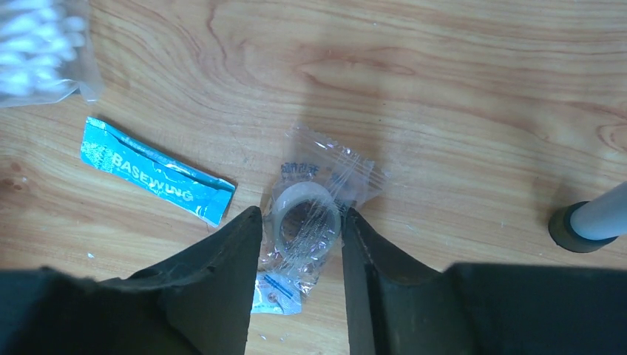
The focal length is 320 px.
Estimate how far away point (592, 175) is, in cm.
13.5
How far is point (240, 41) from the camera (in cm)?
13.4
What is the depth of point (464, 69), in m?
0.128
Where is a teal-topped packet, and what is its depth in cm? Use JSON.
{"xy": [114, 153], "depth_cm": 15.1}
